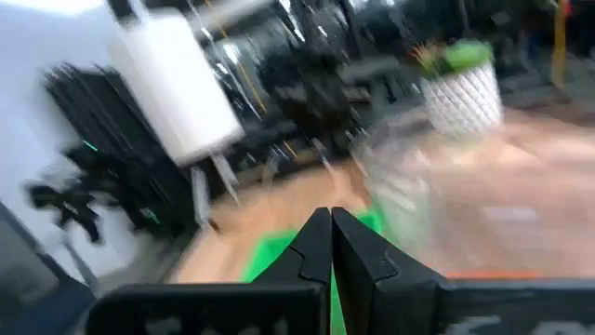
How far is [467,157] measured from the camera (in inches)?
21.65

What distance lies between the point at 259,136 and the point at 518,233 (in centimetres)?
102.8

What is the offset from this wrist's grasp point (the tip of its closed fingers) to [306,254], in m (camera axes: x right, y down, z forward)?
(-0.010, 0.001, -0.040)

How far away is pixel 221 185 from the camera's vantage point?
2.566 feet

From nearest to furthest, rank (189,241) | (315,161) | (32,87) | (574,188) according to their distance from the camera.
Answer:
(574,188) → (189,241) → (315,161) → (32,87)

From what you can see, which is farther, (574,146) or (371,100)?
(371,100)

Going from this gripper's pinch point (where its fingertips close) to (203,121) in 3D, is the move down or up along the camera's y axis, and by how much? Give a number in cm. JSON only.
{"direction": "up", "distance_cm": 10.8}

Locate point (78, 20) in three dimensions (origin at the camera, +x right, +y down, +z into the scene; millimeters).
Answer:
(-2104, -1381, 2790)

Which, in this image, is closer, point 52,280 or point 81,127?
point 52,280

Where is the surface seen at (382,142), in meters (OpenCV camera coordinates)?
(0.216, -0.069, 0.814)

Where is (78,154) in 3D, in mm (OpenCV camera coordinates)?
(-579, -35, 769)

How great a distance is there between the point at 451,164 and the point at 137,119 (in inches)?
119.71

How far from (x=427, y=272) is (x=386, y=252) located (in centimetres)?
1.1

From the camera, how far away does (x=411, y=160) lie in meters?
0.640

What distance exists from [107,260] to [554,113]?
3306mm

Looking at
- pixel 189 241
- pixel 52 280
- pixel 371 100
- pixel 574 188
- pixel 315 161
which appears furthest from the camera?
pixel 52 280

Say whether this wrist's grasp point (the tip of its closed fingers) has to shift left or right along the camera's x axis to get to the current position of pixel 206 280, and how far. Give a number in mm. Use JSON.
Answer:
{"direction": "left", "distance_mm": 172}

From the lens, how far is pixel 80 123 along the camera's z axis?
8.497 ft

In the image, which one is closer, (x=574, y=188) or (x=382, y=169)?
(x=574, y=188)

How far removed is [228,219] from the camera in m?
0.648

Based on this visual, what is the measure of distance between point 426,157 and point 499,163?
0.148 meters

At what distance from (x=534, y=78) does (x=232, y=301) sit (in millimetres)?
4615

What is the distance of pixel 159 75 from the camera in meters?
0.530

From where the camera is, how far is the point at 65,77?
2.449 m

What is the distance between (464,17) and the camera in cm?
326.3

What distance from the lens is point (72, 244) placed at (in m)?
1.628

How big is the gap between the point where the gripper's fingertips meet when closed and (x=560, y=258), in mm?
304
